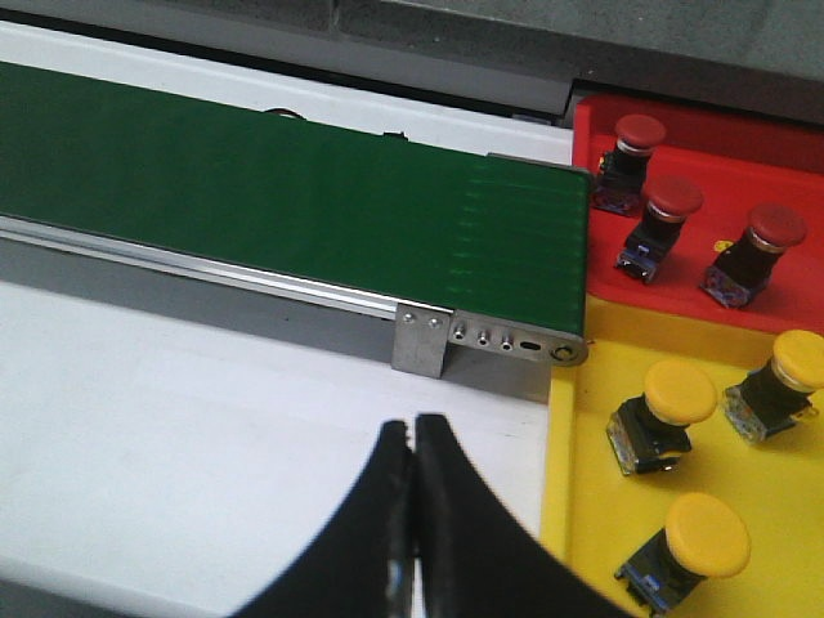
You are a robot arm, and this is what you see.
- Would a gripper starting at the left edge of the image have less or more risk of hitting the yellow button at column 708, row 537 than one at the right edge?
- less
- To centre the yellow button at column 708, row 537, which direction would be counterproductive to pan, left or right?
- left
- Assuming identical actual sizes, which would cover fewer pixels: the red button at column 777, row 224 or the yellow button at column 708, row 537?
- the red button
